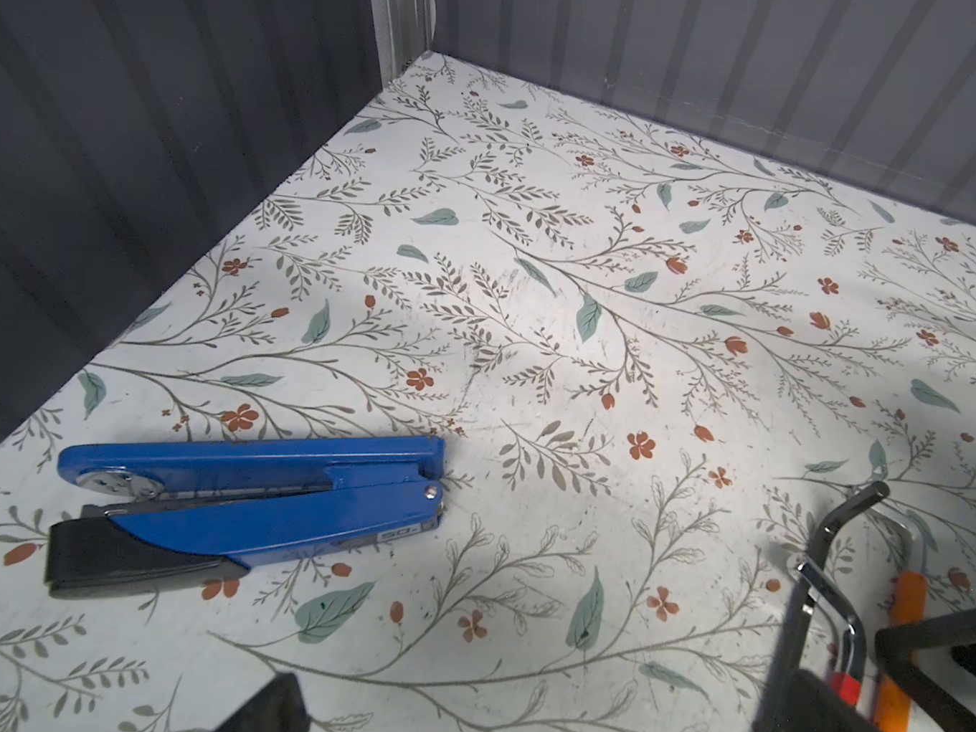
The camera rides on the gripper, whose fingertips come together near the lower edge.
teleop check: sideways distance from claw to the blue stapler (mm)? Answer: left 123
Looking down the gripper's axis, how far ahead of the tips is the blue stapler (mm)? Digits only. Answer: 100
